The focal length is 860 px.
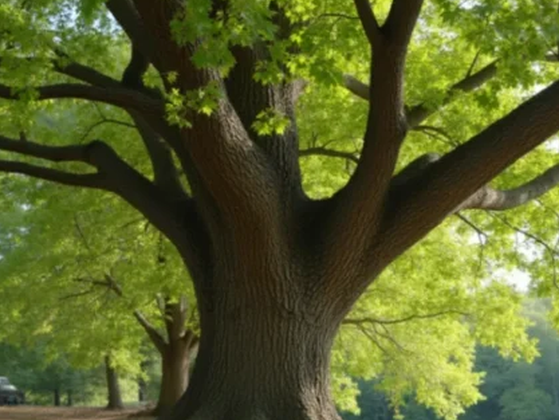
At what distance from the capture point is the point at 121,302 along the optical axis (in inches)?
860

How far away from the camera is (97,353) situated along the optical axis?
81.1 ft

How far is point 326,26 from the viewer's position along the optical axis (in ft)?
30.4

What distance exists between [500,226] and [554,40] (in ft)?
21.7

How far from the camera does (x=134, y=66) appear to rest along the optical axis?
431 inches

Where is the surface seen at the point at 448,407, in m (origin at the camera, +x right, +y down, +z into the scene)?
(4.00, 4.66, 20.39)

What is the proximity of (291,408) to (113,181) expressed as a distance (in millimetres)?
3819

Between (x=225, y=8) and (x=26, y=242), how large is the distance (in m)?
18.0

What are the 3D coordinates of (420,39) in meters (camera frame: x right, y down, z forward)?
(2.30, -2.79, 14.02)

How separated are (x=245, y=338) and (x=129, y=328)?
1591 cm

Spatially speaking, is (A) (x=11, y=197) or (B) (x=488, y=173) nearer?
(B) (x=488, y=173)

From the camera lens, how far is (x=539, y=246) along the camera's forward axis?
13.2 metres

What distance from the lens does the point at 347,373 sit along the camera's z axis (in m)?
22.6

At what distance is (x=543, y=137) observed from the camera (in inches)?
343

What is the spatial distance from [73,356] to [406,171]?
18.7 meters

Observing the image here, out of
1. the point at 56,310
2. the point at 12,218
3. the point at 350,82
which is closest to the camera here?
the point at 350,82

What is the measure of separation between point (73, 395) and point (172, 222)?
5575 cm

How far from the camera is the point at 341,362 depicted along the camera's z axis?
71.2 feet

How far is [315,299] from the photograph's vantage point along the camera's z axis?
9.45 meters

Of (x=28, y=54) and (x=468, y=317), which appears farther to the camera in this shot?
(x=468, y=317)

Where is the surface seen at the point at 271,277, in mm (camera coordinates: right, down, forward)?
(-86, 717, 9198)

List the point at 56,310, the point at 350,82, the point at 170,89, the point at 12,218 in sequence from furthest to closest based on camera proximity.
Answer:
the point at 12,218, the point at 56,310, the point at 350,82, the point at 170,89

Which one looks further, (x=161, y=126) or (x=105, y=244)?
(x=105, y=244)
